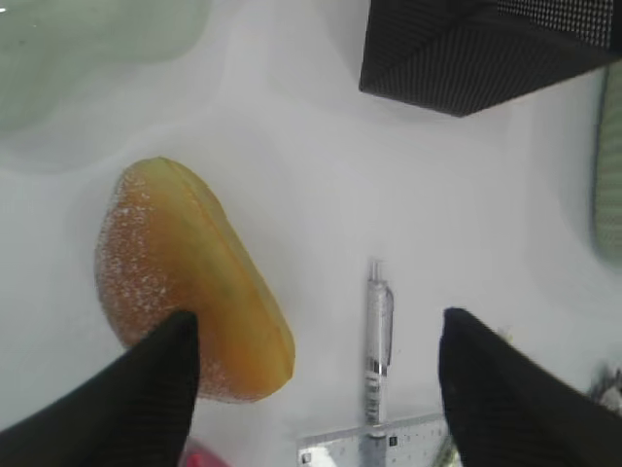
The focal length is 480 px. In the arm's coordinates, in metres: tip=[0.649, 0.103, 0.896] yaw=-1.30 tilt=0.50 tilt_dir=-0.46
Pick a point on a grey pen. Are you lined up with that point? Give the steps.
Grey pen: pixel (379, 342)
Going straight down, the gripper lands at: (252, 295)
Offset right in the image ≈ 0.081 m
Offset up in the image ≈ -0.036 m
Image right, in the arm's axes = (cos(yaw), sin(yaw)) = (cos(-1.30), sin(-1.30)) = (0.267, -0.964)
Image up, in the arm's axes = (-sin(yaw), cos(yaw)) = (0.964, 0.267)
Move = offset right × image right + offset up × image up = 0.081 × (0.267, -0.964) + (-0.036) × (0.964, 0.267) = (-0.013, -0.088) m
Goal = tip + move = (0.649, 0.103) + (-0.013, -0.088) = (0.636, 0.015) m
Distance to move = √((-0.013)² + (-0.088)²) = 0.089 m
Lined up (within 0.02 m)? 0.089 ≥ 0.02, so no
